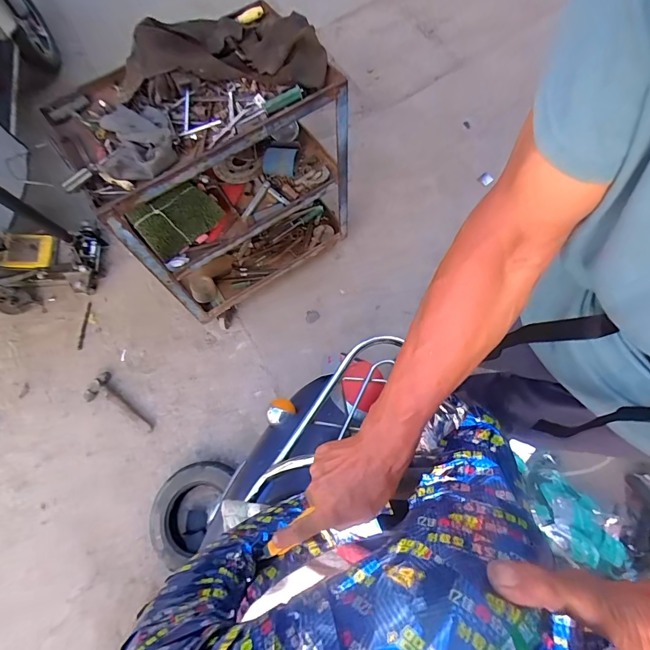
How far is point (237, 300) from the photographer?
1.394 metres

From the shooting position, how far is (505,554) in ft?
0.909

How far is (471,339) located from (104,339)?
1.575 metres

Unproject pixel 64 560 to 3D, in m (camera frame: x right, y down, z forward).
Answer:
(-0.887, 0.803, 1.289)

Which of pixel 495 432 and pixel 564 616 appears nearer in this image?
pixel 564 616

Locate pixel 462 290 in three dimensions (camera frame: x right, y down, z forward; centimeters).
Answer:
(12.4, -3.1, 34.0)

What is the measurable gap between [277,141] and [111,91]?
1.516 ft

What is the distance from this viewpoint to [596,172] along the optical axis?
0.813 feet

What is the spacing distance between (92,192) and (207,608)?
0.847 m

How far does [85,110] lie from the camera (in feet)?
3.180

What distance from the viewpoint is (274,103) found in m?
0.902

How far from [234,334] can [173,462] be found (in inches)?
19.82

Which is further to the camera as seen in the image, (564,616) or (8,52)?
(8,52)

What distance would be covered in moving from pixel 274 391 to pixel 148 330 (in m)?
0.582

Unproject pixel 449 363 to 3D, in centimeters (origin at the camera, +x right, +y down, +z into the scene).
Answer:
(11.8, 3.7, 35.9)

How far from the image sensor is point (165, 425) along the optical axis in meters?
1.388

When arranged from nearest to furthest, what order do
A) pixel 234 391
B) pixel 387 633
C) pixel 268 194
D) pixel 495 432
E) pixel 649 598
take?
1. pixel 387 633
2. pixel 649 598
3. pixel 495 432
4. pixel 268 194
5. pixel 234 391

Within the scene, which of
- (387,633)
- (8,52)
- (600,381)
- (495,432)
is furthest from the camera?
(8,52)

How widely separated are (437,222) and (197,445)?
1307 mm

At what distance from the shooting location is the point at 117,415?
4.626 ft

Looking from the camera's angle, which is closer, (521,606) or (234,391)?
(521,606)

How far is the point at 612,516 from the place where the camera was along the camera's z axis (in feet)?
3.716

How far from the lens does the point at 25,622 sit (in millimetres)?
1240
